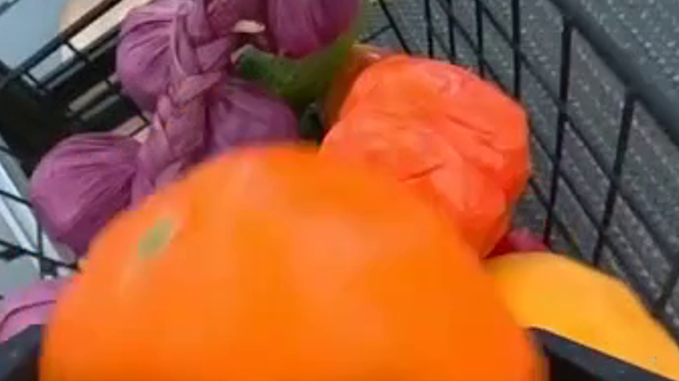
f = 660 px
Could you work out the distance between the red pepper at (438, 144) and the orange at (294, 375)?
~0.109 meters
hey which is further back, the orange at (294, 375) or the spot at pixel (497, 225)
The spot at pixel (497, 225)
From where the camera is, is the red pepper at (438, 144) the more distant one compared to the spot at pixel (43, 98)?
No
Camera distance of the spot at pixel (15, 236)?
~0.381 meters
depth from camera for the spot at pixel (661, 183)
~0.281 meters
